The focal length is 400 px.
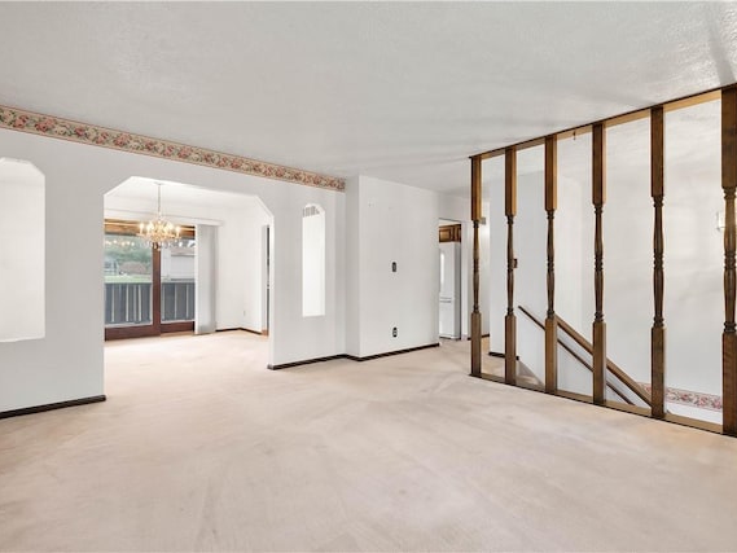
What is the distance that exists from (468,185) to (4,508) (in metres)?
5.91

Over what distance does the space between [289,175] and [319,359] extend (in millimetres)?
2457

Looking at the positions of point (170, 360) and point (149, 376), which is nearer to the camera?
point (149, 376)

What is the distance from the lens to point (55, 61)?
2.55 metres

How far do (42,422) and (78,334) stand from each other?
78 centimetres

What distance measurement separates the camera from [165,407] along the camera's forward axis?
143 inches

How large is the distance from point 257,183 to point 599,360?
13.5 feet

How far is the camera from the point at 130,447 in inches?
109

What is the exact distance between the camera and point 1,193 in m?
5.24

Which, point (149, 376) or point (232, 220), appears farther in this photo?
point (232, 220)

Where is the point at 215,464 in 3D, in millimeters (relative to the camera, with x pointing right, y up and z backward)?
(-956, -1175, -2529)

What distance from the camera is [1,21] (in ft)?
7.05

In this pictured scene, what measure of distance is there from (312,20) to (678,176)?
17.1 ft

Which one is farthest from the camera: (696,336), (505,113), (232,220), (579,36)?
(232,220)

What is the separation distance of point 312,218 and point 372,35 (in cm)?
450

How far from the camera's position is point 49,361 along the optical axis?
3.52 meters

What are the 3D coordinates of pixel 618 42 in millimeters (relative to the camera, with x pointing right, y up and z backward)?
(1448, 1358, -2349)

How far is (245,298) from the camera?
8815 mm

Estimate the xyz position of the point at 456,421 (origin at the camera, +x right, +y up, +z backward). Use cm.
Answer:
(71, -117, -327)

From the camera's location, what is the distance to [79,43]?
2.34 metres

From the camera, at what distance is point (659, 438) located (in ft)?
9.59

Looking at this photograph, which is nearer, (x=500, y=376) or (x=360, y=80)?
(x=360, y=80)

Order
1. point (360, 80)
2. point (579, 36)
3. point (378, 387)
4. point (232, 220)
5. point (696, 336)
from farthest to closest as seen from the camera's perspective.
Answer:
point (232, 220)
point (696, 336)
point (378, 387)
point (360, 80)
point (579, 36)
